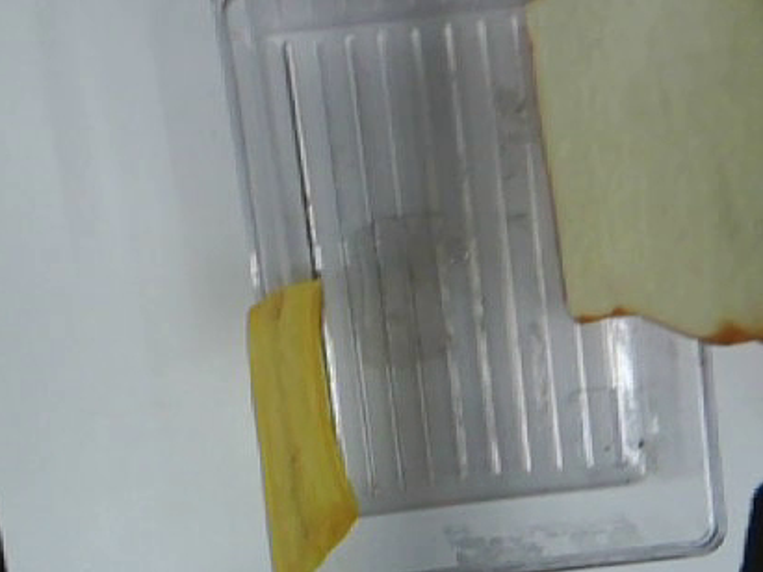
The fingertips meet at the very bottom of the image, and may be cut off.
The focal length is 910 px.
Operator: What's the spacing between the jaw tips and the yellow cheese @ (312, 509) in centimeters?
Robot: ~16.8 centimeters
